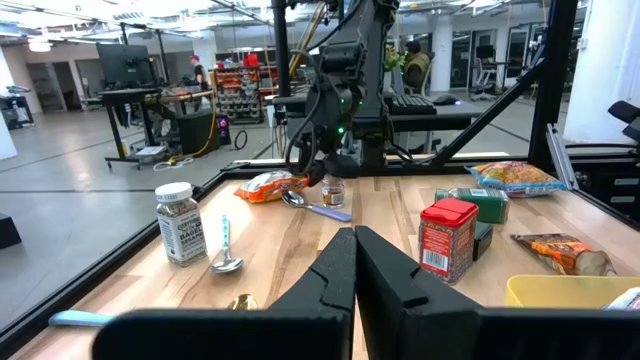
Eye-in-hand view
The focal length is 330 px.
From the wrist camera view, how far is the small spice jar at column 178, row 213 from the fingertips, in cm? 37.6 cm
What distance along the pointing axis separates the jaws from the lid at column 174, row 191, in cm? 29.6 cm
Does the end effector need a leftward or rightward shift to align with the lid at column 174, row 191? left
